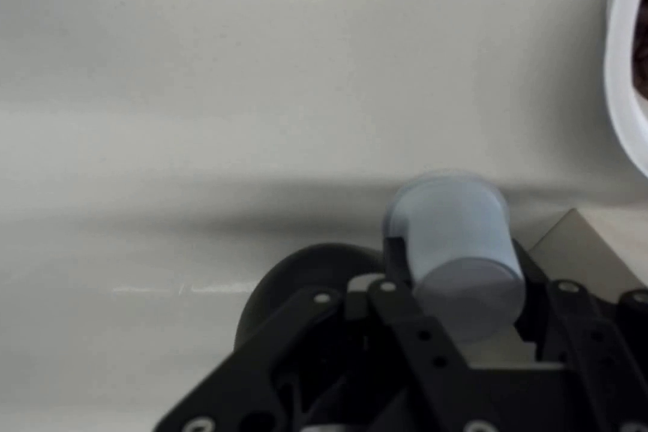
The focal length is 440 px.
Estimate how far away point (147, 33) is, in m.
0.163
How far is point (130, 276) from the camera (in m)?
0.230
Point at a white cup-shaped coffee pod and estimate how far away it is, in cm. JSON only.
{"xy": [456, 230], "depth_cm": 14.8}
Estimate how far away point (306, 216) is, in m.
0.218
